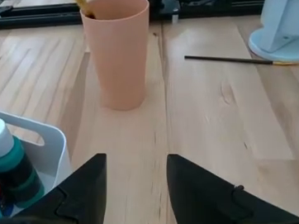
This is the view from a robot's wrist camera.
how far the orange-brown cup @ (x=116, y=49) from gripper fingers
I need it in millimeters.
205
